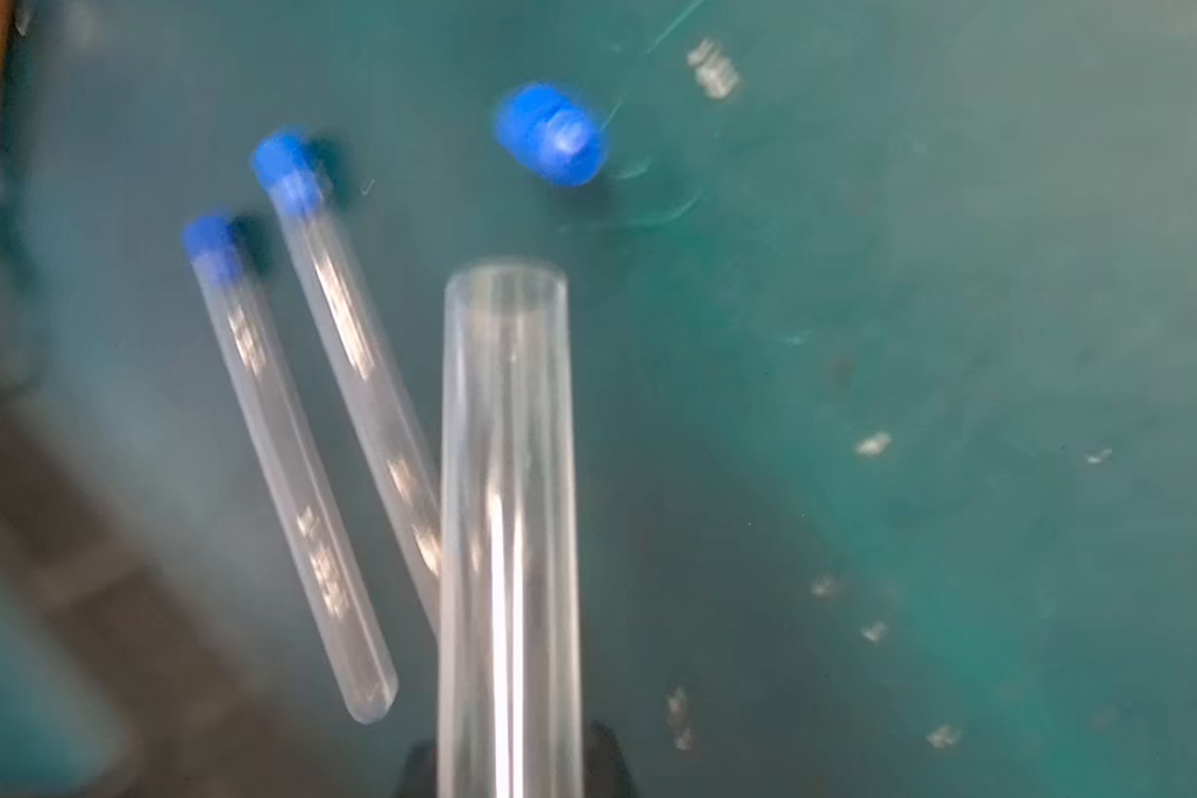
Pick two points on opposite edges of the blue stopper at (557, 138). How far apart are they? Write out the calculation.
Physical span ≈ 2.8 cm
Opposite edges: (507, 98), (598, 172)
Span in the image = √((598 - 507)² + (172 - 98)²) = 117 px
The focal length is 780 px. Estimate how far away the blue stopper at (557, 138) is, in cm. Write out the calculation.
Distance from the camera = focal length × physical span / span in the image = 780 × 2.8 / 117 = 18.7 cm
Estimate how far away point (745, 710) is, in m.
0.174
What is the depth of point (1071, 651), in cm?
13.8
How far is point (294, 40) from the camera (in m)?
0.234
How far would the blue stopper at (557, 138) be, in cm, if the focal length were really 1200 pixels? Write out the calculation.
Distance from the camera = focal length × physical span / span in the image = 1200 × 2.8 / 117 = 28.7 cm
